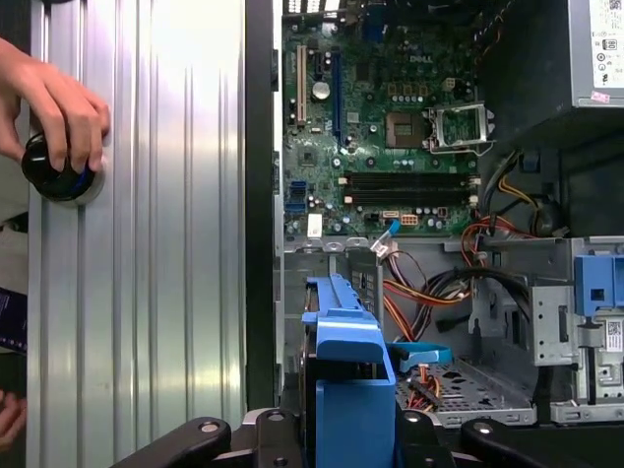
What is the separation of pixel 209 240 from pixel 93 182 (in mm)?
140

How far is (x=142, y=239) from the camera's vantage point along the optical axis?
439mm

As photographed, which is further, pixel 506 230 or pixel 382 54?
pixel 382 54

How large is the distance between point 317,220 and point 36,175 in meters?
0.282

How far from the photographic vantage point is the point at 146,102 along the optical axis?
1.466 feet

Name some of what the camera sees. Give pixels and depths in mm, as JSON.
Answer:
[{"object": "blue rail", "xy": [346, 387], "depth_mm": 104}]

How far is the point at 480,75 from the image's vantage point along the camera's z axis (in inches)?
17.67

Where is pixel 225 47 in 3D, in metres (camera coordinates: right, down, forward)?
(-0.101, -0.218, 0.455)

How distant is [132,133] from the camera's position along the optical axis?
44.4 centimetres

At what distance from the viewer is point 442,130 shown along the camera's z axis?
445 millimetres

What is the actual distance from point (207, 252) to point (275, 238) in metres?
0.189

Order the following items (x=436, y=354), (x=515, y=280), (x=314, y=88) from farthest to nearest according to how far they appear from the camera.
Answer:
(x=314, y=88), (x=515, y=280), (x=436, y=354)

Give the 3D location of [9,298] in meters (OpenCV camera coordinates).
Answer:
(-0.440, 0.093, 0.558)

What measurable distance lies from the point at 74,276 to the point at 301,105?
0.316 meters

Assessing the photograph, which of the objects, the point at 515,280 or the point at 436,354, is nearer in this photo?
the point at 436,354

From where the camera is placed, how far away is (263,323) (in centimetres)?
26.9

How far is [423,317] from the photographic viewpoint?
0.390 m

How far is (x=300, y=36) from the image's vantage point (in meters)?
0.440
